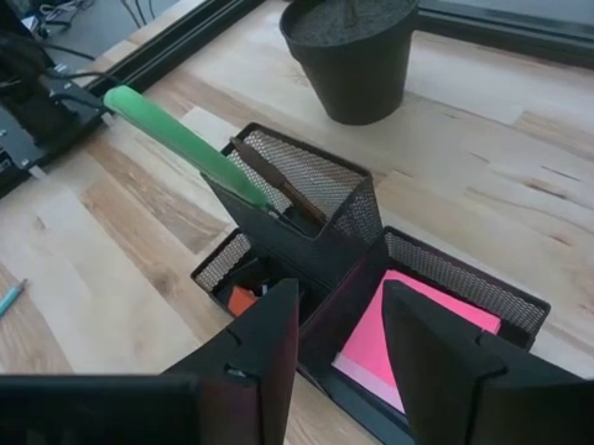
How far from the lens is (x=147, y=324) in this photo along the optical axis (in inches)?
12.92

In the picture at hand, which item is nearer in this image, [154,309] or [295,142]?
[295,142]

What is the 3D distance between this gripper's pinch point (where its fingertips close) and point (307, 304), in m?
0.182

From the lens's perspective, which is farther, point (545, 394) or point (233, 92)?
point (233, 92)

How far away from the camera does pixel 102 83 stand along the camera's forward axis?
1.854 ft

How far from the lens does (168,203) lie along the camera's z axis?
16.03 inches

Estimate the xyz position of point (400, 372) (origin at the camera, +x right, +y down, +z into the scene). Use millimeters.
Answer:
(24, 34, 91)

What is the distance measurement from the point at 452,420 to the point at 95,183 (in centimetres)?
47.4

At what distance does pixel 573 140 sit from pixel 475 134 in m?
0.075

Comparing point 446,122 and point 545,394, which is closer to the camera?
point 545,394

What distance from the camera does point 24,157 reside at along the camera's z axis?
48.7cm

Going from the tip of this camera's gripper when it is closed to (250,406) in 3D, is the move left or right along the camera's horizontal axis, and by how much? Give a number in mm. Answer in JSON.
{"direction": "left", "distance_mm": 19}

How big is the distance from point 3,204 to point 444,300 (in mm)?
507

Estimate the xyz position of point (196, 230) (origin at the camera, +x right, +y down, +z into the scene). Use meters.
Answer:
(-0.093, 0.007, 0.375)

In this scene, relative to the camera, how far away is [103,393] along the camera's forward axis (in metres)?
0.036

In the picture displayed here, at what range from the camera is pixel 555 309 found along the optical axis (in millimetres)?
250

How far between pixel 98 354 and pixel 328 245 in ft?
0.734

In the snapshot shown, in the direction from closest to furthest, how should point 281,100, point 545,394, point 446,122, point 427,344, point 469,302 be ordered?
1. point 545,394
2. point 427,344
3. point 469,302
4. point 446,122
5. point 281,100

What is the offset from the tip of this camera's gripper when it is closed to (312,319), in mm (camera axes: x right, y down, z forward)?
(-3, 38, 129)

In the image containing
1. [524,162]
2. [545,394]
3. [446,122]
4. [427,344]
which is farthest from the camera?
[446,122]

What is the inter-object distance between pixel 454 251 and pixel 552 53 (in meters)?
0.237

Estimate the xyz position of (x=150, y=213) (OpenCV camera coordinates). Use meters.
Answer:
(-0.147, -0.009, 0.406)

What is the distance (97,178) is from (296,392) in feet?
1.128

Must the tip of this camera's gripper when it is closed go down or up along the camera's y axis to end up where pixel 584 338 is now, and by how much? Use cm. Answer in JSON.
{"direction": "down", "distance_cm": 5.0}

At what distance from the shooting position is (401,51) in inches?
13.24

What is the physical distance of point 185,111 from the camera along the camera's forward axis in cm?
49.8

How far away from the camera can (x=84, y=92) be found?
1.758ft
